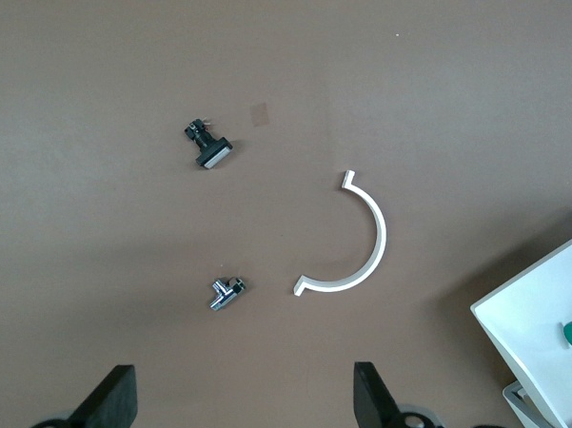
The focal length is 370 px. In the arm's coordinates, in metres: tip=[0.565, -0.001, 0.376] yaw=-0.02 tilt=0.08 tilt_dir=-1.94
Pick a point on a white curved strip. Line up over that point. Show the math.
White curved strip: pixel (321, 285)
Where the gripper would land: (270, 232)
Error right in the image ~ 0.074 m
Error up in the image ~ -0.079 m
Image right, in the arm's axes = (cos(yaw), sin(yaw)) = (cos(-0.02), sin(-0.02)) = (1.000, -0.020)
Image up, in the arm's axes = (-sin(yaw), cos(yaw)) = (0.020, 1.000)
Move = error right * image right + error up * image up = 0.074 * (1.000, -0.020) + (-0.079) * (0.020, 1.000) = (0.072, -0.080) m
New position = tip + move = (0.565, -0.001) + (0.072, -0.080) = (0.637, -0.081) m
Distance to move = sqrt(0.072**2 + (-0.080)**2) = 0.108 m
Already lined up (within 0.02 m)? 0.108 >= 0.02, so no
